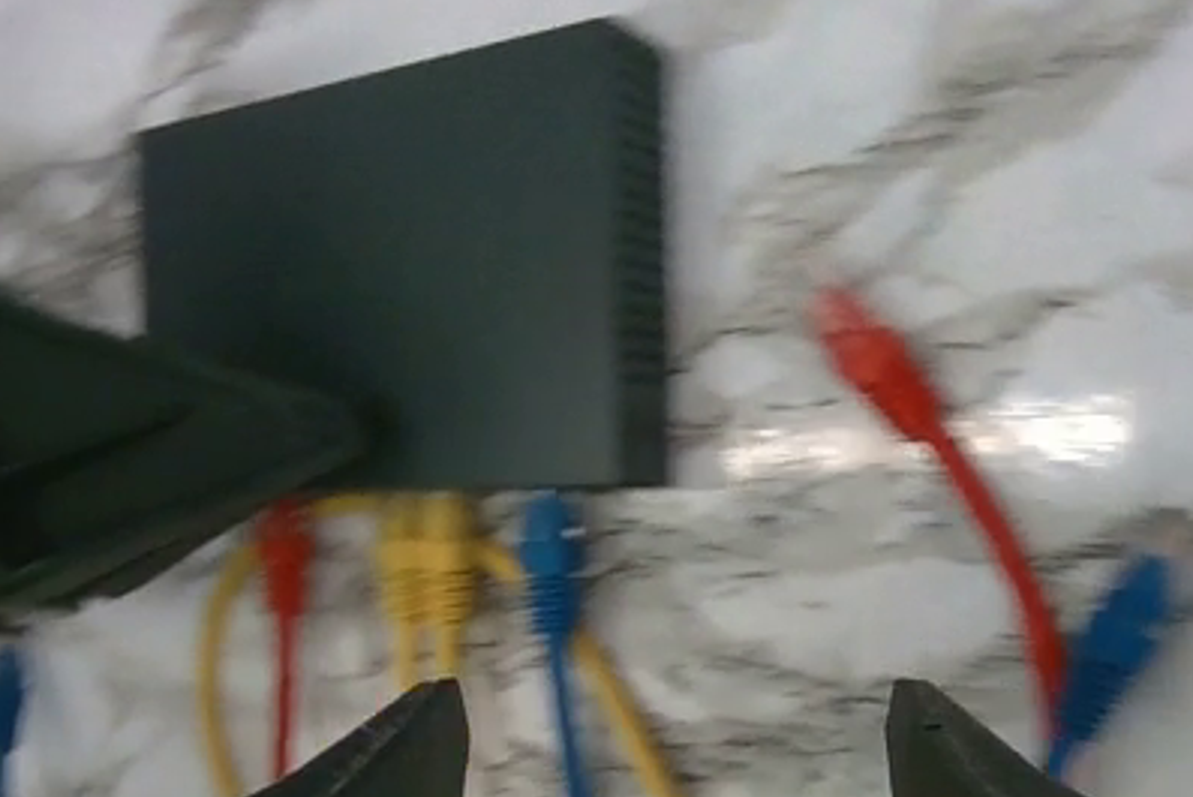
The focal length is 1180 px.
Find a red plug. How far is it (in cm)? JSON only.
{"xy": [875, 365], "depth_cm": 24.0}
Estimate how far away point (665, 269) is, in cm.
27.0
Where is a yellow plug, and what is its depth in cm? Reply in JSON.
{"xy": [449, 530], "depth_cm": 28.4}
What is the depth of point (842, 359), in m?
0.249
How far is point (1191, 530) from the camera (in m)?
0.220
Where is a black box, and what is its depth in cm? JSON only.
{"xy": [428, 245], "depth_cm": 27.1}
